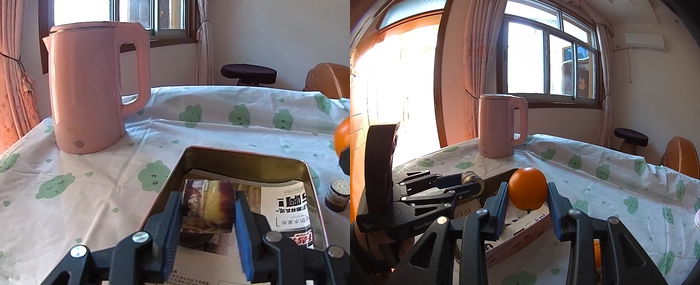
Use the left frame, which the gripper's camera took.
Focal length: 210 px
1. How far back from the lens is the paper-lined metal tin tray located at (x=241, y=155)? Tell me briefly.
That's 24.0 cm.
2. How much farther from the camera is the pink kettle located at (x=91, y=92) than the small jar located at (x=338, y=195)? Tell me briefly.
13.2 cm more distance.
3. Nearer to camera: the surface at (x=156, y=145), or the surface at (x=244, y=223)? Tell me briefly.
The nearer one is the surface at (x=244, y=223).
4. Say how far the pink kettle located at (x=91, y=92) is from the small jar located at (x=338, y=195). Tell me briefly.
About 37.8 cm.
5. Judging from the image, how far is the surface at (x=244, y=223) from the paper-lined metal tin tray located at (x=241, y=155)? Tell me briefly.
It's about 16.4 cm.
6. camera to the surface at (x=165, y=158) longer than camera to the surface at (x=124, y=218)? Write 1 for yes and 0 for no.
1
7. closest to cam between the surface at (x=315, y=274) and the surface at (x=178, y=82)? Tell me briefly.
Looks like the surface at (x=315, y=274).
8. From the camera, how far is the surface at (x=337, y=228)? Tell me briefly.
Approximately 16.6 cm.
